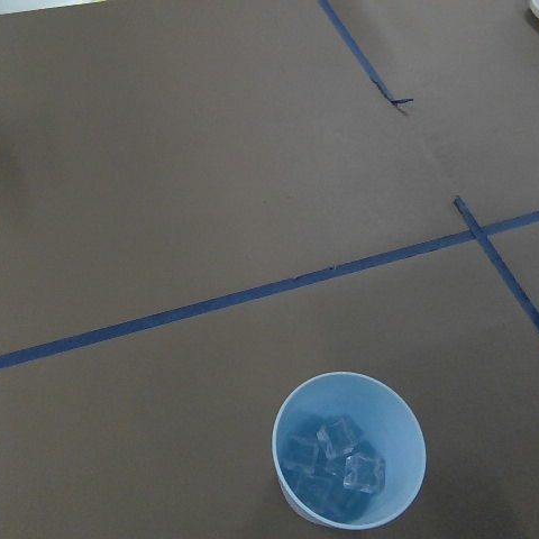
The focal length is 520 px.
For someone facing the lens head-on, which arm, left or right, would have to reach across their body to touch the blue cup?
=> right
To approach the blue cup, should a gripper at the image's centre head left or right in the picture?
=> right
